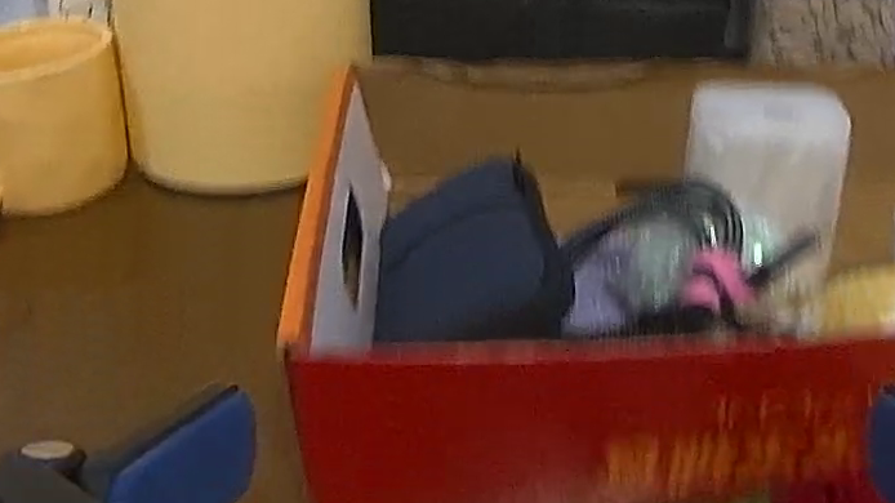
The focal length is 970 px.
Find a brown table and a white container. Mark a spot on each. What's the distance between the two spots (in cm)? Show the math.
Brown table: pixel (52, 324), depth ≈ 36.0 cm
White container: pixel (767, 142), depth ≈ 37.4 cm
Offset in the image plane ≈ 30.4 cm
Depth offset = 37.4 - 36.0 = 1.4 cm
Total distance = sqrt(offset in the image plane^2 + depth offset^2) = sqrt(30.4^2 + 1.4^2) = 30.4 cm
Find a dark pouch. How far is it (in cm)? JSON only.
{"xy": [467, 261], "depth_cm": 32.5}
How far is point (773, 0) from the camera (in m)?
0.59
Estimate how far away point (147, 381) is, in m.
0.33
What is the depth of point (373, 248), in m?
0.39
